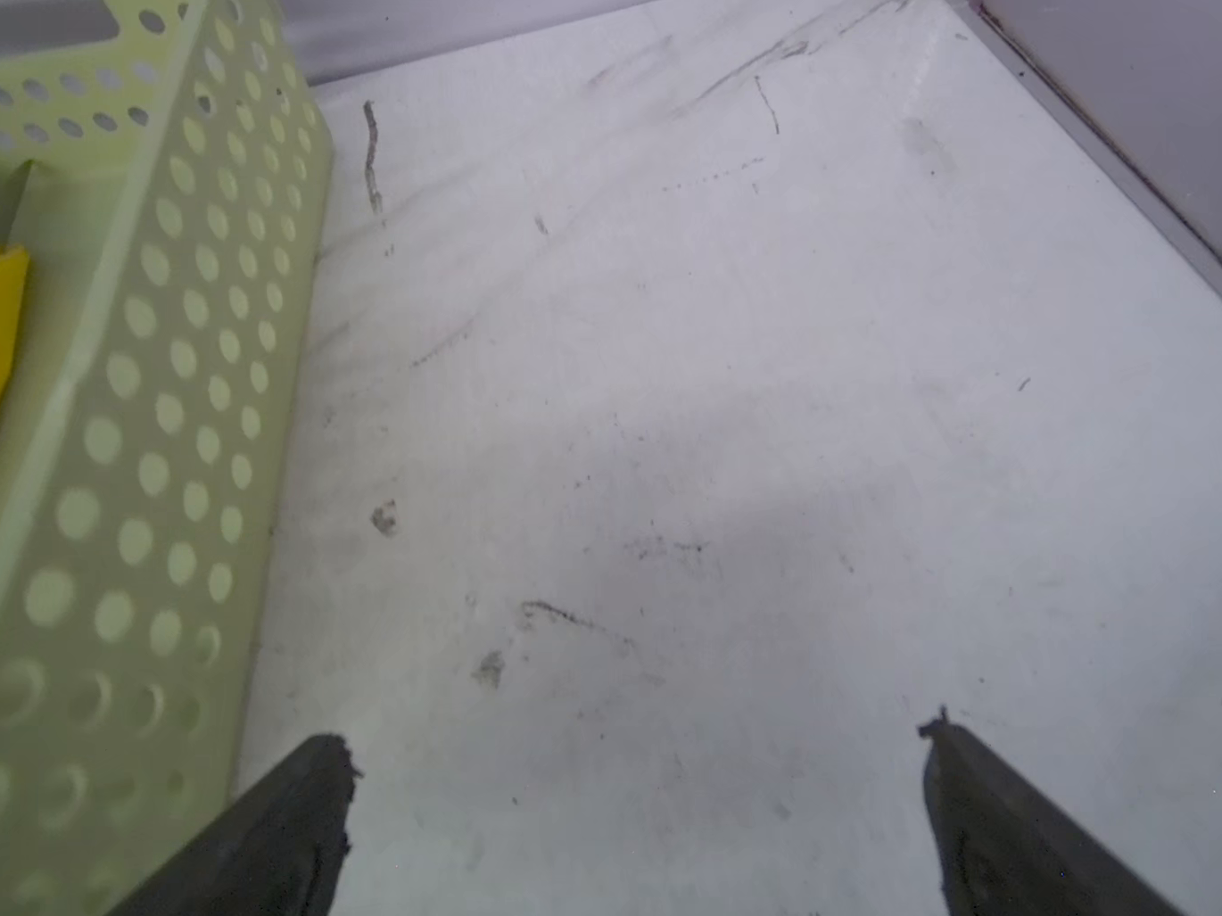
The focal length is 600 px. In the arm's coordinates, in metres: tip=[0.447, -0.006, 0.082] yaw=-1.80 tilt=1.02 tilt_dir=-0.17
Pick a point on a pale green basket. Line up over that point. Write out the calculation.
Pale green basket: at (81, 658)
Where the gripper would land: (646, 778)
Gap right in the picture ≈ -0.102 m
Gap up in the picture ≈ 0.017 m
Picture right, in the arm's axes = (cos(yaw), sin(yaw)) = (cos(-1.80), sin(-1.80)) = (-0.227, -0.974)
Picture up, in the arm's axes = (-sin(yaw), cos(yaw)) = (0.974, -0.227)
Move = gap right × picture right + gap up × picture up = -0.102 × (-0.227, -0.974) + 0.017 × (0.974, -0.227) = (0.040, 0.095) m
Target = tip + move = (0.447, -0.006) + (0.040, 0.095) = (0.487, 0.089) m
Distance to move = √(0.040² + 0.095²) = 0.103 m
Lined up to begin with (within 0.02 m)? 0.103 ≥ 0.02, so no
